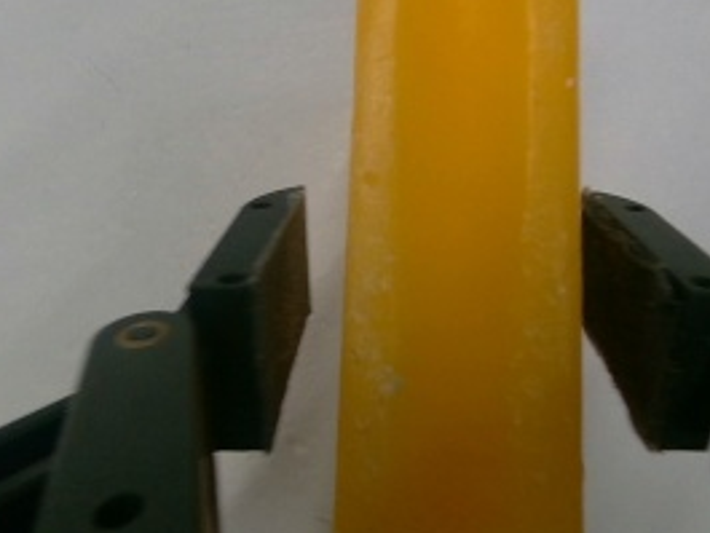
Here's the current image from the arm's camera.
[request] Is the point at (116, 6) more remote from the camera than the point at (196, 381)? Return JSON.
[reply] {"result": true}
[request] Tell me if the yellow block @ (459, 196) is beyond 100 mm from the camera. Return JSON.
[reply] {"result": false}
[request] Along the viewing direction, how far away is the point at (464, 357) (mm)? A rough figure will do. Return JSON.
[reply] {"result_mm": 78}
[request] Between the point at (298, 419) and the point at (365, 448), what's closest to the camera? Return JSON.
[reply] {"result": "point at (365, 448)"}
